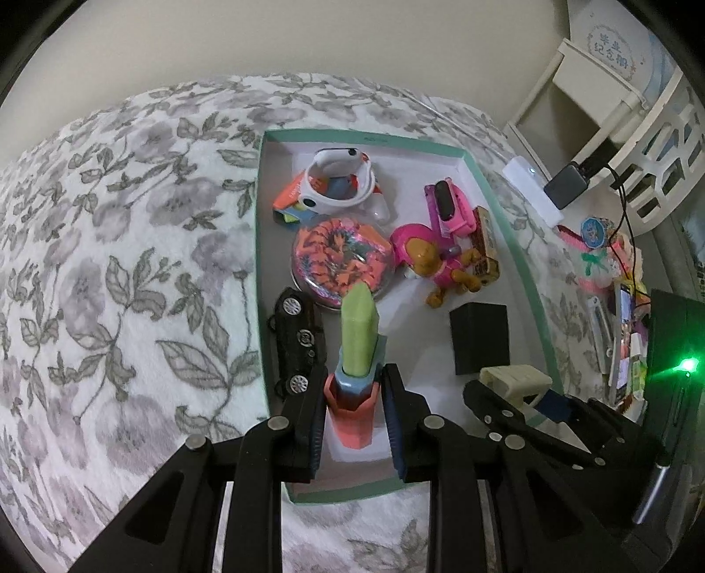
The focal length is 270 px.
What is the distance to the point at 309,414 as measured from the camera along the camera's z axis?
83mm

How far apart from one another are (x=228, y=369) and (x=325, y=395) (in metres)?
0.094

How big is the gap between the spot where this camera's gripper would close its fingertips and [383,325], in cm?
7.0

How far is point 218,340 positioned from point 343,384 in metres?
0.114

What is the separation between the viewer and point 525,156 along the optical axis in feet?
1.380

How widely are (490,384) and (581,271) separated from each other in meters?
0.339

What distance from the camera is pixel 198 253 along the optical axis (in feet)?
0.612

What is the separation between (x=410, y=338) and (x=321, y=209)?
11.4 cm

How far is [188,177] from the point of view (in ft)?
0.688

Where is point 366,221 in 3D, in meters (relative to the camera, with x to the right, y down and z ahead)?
(0.011, -0.059, 0.189)

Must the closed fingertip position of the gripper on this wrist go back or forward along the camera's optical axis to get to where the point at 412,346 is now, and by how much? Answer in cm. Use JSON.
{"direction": "forward", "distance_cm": 6.3}

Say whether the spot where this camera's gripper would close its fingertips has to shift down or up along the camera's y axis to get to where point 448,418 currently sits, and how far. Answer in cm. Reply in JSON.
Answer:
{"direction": "down", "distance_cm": 5.1}

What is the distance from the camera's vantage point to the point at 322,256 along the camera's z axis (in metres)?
0.177

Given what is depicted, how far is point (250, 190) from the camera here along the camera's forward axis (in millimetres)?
218

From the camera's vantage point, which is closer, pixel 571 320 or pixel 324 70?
pixel 571 320

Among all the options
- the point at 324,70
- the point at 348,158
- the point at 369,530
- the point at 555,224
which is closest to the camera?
the point at 369,530

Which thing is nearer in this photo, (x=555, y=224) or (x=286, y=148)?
(x=286, y=148)

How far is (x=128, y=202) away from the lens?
0.187 m

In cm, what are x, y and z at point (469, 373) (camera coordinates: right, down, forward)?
(8.4, 5.0, 17.6)

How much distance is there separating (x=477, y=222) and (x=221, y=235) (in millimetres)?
233

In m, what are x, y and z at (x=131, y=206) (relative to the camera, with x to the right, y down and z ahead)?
(-0.214, -0.095, 0.187)

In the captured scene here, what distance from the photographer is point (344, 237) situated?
0.601 feet

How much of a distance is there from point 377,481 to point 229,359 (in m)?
0.127

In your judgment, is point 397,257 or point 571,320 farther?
point 571,320

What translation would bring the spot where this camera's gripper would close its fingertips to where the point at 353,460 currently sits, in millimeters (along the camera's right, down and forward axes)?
(2, 69, 26)

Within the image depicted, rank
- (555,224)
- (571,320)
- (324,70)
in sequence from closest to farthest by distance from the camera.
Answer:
(571,320), (555,224), (324,70)

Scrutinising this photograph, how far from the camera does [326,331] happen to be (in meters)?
0.184
